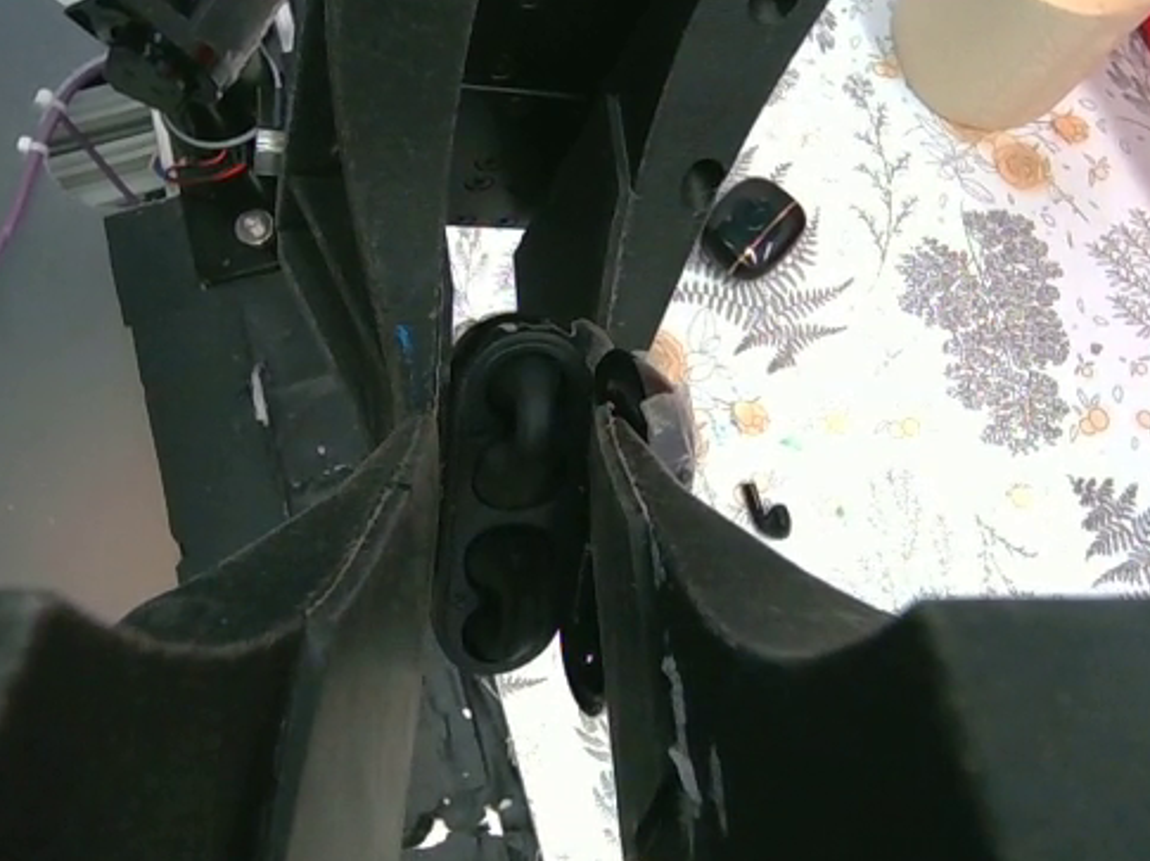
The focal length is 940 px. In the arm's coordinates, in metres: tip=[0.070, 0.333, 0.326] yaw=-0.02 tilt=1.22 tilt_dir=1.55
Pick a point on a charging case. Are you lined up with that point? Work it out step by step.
Charging case: pixel (518, 496)
Going straight down, the gripper lands at: (514, 448)
Error right in the picture ≈ 0.001 m
Error up in the picture ≈ -0.007 m
Picture right, in the arm's axes = (cos(yaw), sin(yaw)) = (cos(-0.02), sin(-0.02)) = (1.000, -0.020)
Picture up, in the arm's axes = (-sin(yaw), cos(yaw)) = (0.020, 1.000)
Move = error right × picture right + error up × picture up = 0.001 × (1.000, -0.020) + (-0.007) × (0.020, 1.000) = (0.001, -0.007) m
Target = tip + move = (0.070, 0.333) + (0.001, -0.007) = (0.071, 0.326) m
Length of the move = √(0.001² + (-0.007)²) = 0.007 m
Lined up (within 0.02 m)? 0.007 < 0.02, so yes
